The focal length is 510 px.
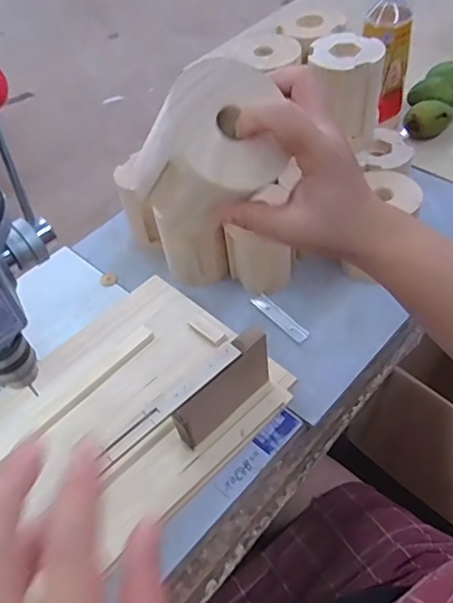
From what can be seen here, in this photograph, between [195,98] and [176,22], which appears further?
[176,22]

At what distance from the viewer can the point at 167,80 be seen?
3.183 ft

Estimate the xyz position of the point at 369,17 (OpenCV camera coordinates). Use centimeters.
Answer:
(18.9, -37.5, 68.9)

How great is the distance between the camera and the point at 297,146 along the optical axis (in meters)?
0.29

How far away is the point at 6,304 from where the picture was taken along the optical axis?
11.90 inches

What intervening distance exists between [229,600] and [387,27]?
0.71m

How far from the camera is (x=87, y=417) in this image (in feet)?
1.55

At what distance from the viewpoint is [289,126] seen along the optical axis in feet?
0.93

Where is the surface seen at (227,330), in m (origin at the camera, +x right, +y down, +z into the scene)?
(0.001, 0.030, 0.520)

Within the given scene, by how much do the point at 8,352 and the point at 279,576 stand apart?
356mm

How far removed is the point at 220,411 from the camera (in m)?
0.42

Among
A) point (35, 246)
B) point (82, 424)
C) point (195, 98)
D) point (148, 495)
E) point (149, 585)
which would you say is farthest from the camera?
point (82, 424)

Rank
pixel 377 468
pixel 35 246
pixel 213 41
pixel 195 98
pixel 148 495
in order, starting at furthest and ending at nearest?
pixel 213 41, pixel 377 468, pixel 148 495, pixel 35 246, pixel 195 98

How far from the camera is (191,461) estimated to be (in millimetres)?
430

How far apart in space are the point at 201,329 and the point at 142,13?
812mm

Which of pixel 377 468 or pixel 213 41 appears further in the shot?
pixel 213 41

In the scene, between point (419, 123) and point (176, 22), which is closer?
point (419, 123)

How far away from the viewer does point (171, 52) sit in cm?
100.5

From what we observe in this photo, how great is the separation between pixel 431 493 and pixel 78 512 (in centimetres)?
56.2

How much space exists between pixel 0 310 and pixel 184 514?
0.803 ft

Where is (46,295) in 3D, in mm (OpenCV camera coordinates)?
(-219, -6, 620)

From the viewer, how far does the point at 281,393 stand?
1.512 ft

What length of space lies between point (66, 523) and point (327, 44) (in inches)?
20.92
